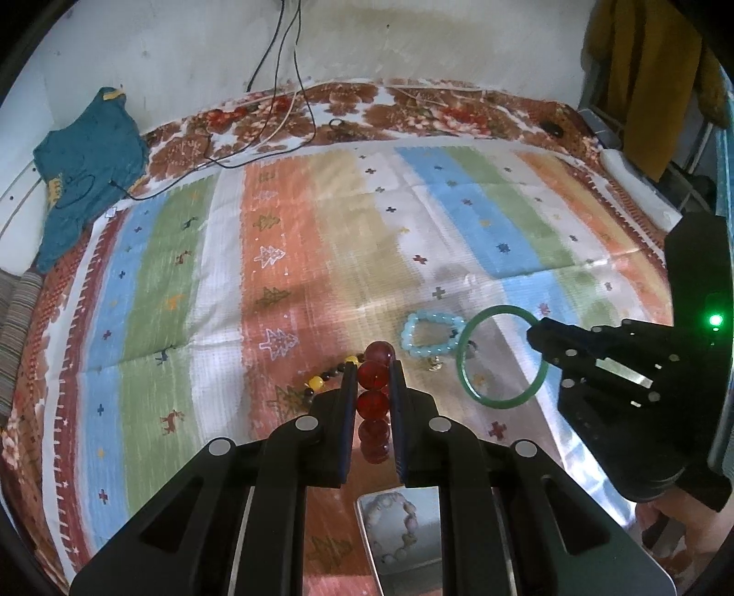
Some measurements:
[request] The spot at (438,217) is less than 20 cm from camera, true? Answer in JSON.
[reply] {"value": false}
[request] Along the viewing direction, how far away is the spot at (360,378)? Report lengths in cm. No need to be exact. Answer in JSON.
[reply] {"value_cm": 12}
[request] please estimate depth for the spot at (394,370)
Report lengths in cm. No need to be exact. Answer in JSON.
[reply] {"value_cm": 11}
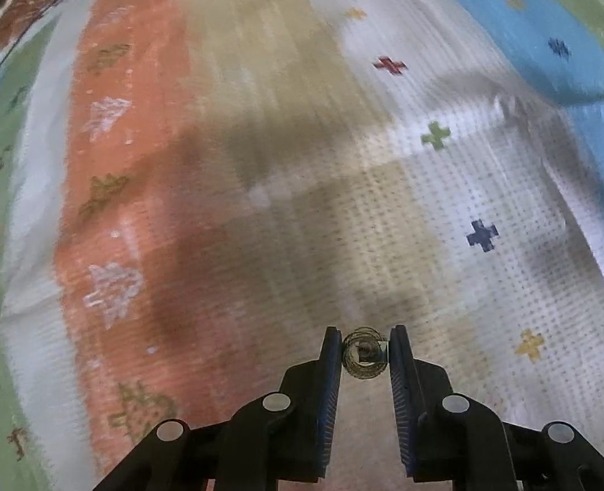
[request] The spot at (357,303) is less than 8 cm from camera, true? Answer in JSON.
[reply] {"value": false}
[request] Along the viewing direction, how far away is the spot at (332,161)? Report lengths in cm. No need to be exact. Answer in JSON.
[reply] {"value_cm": 16}
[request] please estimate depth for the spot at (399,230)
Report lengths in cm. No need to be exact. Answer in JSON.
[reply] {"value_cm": 15}
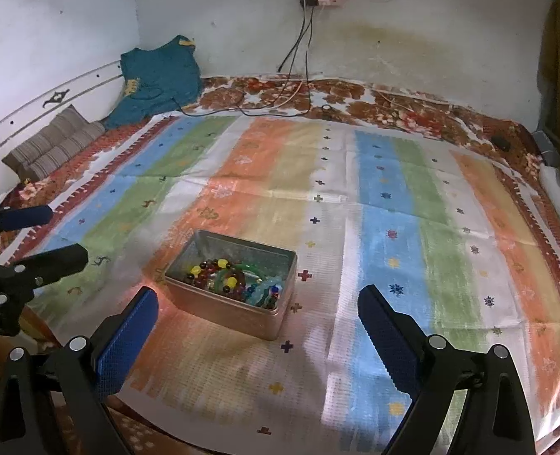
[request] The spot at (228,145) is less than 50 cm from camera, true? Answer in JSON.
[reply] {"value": false}
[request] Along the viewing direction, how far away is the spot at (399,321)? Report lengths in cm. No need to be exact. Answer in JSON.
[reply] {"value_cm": 9}
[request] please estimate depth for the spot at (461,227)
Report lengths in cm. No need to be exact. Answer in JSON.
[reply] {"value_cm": 43}
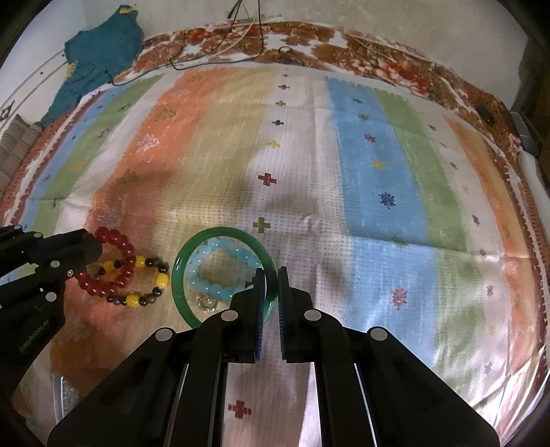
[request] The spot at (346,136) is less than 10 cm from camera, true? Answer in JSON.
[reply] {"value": false}
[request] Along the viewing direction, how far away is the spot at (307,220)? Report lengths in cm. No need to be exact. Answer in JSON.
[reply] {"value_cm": 19}
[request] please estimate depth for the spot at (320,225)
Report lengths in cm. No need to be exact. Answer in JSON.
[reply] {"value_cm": 19}
